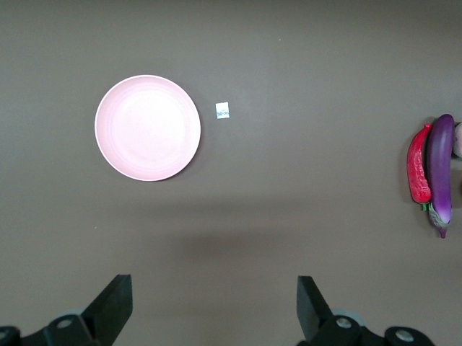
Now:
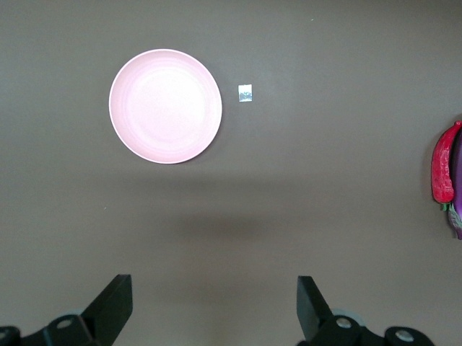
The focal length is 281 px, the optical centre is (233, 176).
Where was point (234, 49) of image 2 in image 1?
[210, 71]
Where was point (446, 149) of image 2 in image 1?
[418, 151]
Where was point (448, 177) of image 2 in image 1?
[423, 178]
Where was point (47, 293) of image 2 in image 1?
[41, 316]
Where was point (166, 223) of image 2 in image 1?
[155, 238]
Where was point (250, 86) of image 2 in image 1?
[226, 103]
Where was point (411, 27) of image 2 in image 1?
[372, 40]
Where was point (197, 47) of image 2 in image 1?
[175, 72]
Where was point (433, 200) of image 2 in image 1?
[413, 200]
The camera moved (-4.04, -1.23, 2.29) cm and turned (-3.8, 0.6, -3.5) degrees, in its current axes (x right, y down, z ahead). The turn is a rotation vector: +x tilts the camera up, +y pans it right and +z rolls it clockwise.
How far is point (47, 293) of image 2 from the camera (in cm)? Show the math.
Same point in image 1: (41, 316)
Lens distortion: small
Without the rotation = (41, 316) rotated by (3.8, -0.6, 3.5) degrees = (35, 283)
Shift in x = 35 - 47 = -12 px
Pixels from centre = 35 - 233 = -198 px
Depth = (focal length × move right - pixels from centre × move ahead) / shift = (281 × (-4.04) - (-198) × 2.29) / (-12) = (-1135.24 - (-453.42)) / (-12) = -681.82 / (-12) = 56.8 cm
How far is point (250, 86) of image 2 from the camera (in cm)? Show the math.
Same point in image 1: (226, 103)
Lens distortion: small
Without the rotation = (226, 103) rotated by (3.8, -0.6, 3.5) degrees = (228, 82)
Shift in x = 228 - 250 = -22 px
Pixels from centre = 228 - 233 = -5 px
Depth = (focal length × move right - pixels from centre × move ahead) / shift = (281 × (-4.04) - (-5) × 2.29) / (-22) = (-1135.24 - (-11.45)) / (-22) = -1123.79 / (-22) = 51.1 cm
